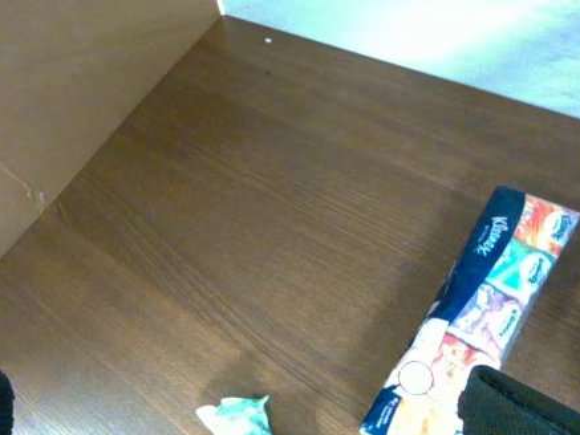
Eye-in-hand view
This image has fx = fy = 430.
> Which way, up or down in the wrist camera picture, should the jaws move so they point straight at the mint green packet near (235, 419)?
down
> Compute the distance along the gripper's forward axis from the finger tips to the wrapper near (524, 227). In cm, please. A rough figure will do. Leave out the unit.
28
> Approach-axis distance from fingertips to the mint green packet near (235, 419), please. In cm, please. A rough figure will do. Leave out the unit.
20
> Determine the left-right offset of the wrapper near (524, 227) from the fingertips. In cm, please. A rough figure will do.
right by 24
